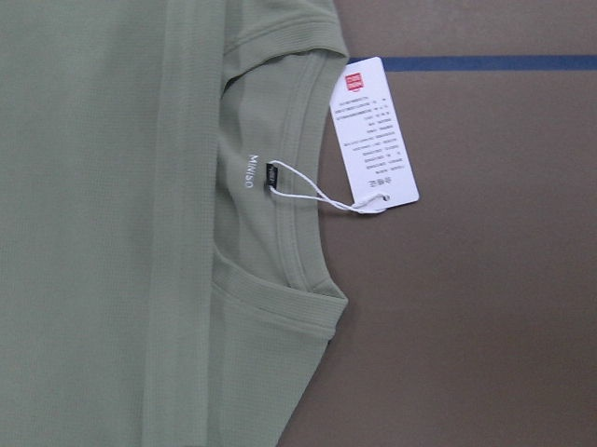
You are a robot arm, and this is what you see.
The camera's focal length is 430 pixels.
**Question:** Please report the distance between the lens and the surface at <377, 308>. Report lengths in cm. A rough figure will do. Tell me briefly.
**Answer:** Roughly 27 centimeters.

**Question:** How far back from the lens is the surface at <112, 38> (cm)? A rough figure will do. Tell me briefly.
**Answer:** It's 30 centimeters away.

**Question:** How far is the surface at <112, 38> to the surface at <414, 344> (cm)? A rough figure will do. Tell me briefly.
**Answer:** Roughly 29 centimeters in a straight line.

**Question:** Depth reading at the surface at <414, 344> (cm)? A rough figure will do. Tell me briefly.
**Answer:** That's 26 centimeters.

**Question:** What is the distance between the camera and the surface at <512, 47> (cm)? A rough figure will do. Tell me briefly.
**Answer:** It's about 28 centimeters away.

